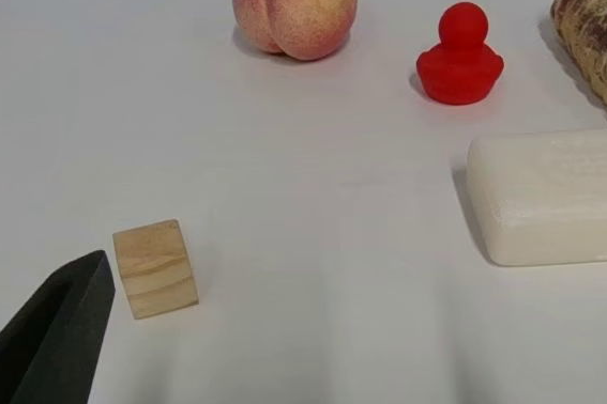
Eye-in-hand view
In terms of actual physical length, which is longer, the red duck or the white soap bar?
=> white soap bar
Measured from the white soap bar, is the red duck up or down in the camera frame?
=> up
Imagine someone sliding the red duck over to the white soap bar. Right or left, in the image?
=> right
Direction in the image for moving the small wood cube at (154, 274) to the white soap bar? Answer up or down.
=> up
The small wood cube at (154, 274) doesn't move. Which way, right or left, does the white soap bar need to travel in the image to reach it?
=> left
